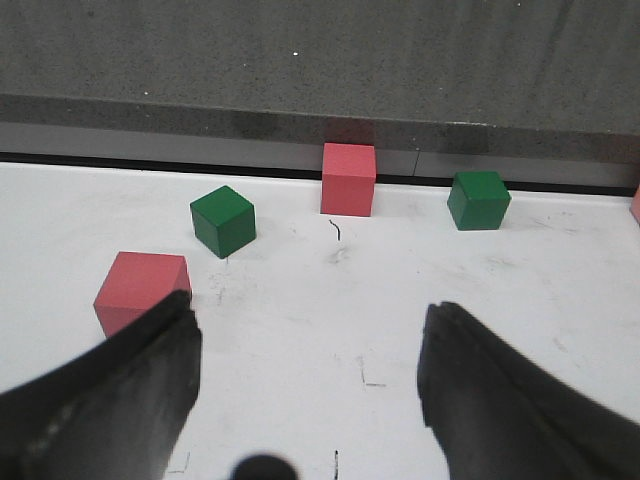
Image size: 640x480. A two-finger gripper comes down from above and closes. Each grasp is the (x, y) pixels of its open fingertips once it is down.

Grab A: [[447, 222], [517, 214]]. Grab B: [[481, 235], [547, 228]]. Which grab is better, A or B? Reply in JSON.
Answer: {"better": "A", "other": "misses"}

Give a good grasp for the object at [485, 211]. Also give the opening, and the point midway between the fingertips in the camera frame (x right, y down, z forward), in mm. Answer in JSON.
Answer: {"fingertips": [[443, 191], [510, 218]], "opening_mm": 81, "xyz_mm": [179, -15, 570]}

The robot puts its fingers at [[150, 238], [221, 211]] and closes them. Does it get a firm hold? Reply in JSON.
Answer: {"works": false, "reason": "finger_hits_object"}

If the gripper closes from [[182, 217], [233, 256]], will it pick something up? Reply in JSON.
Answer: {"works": true}

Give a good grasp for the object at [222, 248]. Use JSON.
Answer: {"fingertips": [[191, 242], [257, 212]]}

